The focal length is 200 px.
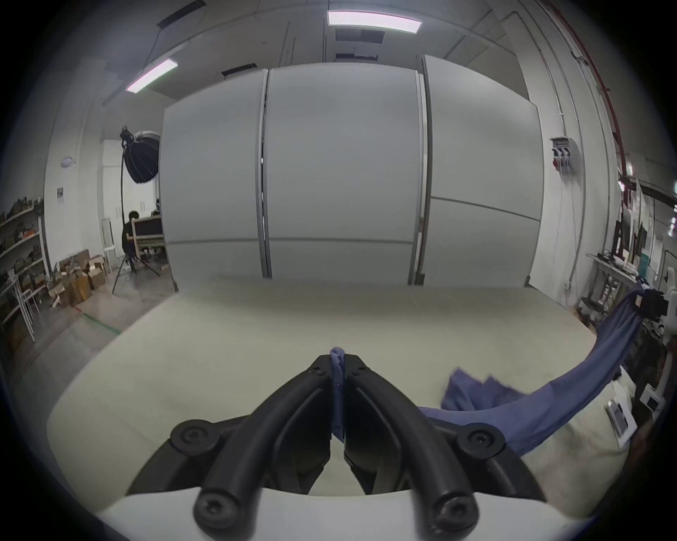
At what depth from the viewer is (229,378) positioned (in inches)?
14.98

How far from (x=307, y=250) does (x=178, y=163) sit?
122.7cm

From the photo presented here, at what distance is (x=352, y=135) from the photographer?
1008mm

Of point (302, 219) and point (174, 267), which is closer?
point (302, 219)

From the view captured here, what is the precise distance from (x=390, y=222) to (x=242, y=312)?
38.05 inches

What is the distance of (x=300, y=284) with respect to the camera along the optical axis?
88.0 centimetres

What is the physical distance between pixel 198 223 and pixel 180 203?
0.25 metres

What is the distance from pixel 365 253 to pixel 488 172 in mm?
1051

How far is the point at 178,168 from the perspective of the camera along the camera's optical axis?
1053 millimetres

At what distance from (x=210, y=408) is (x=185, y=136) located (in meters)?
1.69

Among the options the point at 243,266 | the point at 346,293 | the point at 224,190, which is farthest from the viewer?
the point at 243,266

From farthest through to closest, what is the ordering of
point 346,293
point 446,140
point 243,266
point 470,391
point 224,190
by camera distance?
1. point 243,266
2. point 224,190
3. point 446,140
4. point 346,293
5. point 470,391

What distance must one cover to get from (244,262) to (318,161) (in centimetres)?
83.1

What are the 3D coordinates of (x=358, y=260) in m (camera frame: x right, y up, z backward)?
(0.125, 0.071, -1.284)

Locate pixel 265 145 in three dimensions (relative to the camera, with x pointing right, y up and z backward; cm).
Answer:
(-45.6, 78.3, -103.6)

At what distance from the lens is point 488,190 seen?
105.5 cm

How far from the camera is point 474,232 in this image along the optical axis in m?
1.17

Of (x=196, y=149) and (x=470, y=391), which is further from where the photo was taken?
(x=196, y=149)

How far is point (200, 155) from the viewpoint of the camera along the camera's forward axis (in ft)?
3.38

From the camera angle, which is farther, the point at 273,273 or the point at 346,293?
the point at 273,273

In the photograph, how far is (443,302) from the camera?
744mm

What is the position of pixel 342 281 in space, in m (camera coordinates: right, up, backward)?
(0.024, -0.065, -1.335)

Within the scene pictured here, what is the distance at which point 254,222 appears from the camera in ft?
3.95
